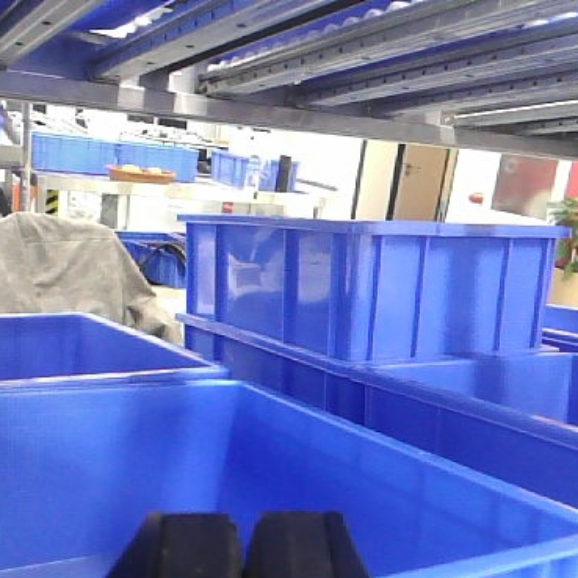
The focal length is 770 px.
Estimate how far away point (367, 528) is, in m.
0.535
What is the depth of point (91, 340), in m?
1.033
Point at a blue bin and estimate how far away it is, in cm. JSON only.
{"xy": [348, 290], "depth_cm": 82.4}
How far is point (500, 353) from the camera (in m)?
0.915
